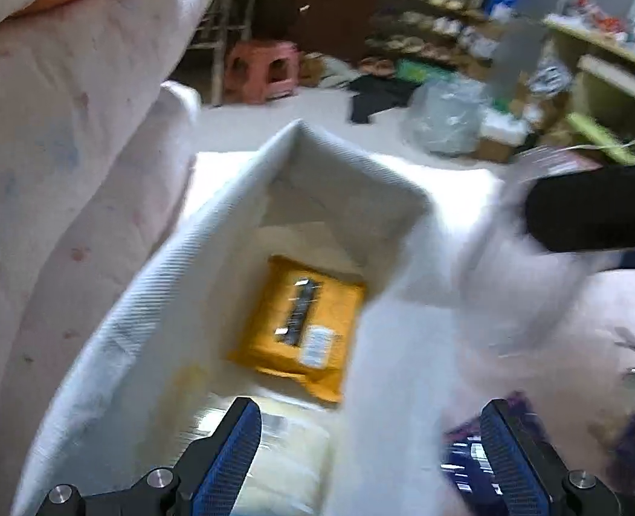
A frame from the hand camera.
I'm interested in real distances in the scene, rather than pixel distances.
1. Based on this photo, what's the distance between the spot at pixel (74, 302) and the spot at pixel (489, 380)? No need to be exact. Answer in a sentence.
A straight line from the spot at pixel (74, 302) to the spot at pixel (489, 380) would be 0.30 m long.
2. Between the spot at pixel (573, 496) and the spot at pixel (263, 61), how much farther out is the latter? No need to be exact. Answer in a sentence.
Depth-wise, the spot at pixel (263, 61) exceeds the spot at pixel (573, 496) by 1.78 m.
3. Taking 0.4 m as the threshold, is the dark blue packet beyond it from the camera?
No
